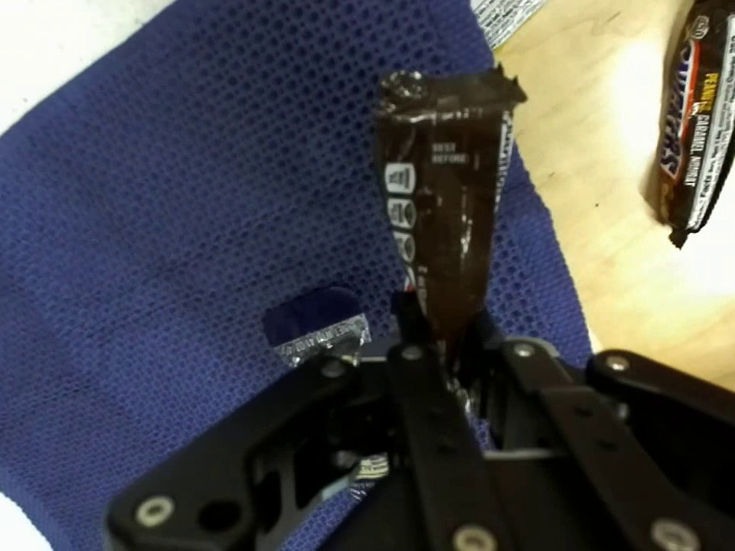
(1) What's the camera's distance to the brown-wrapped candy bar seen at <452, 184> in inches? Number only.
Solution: 5.1
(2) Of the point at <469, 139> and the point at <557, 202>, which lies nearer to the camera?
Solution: point at <469, 139>
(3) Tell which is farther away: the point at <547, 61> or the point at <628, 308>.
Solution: point at <628, 308>
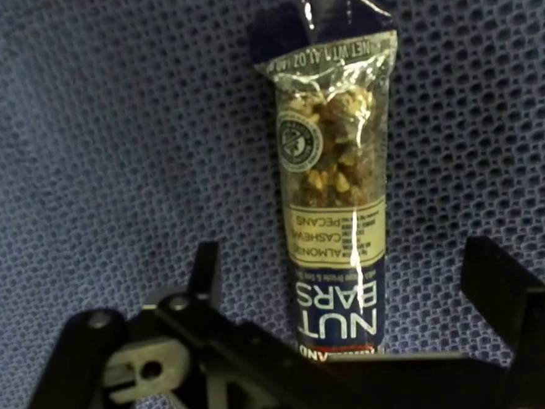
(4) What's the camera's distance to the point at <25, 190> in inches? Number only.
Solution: 7.3
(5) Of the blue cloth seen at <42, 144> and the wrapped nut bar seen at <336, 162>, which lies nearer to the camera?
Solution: wrapped nut bar
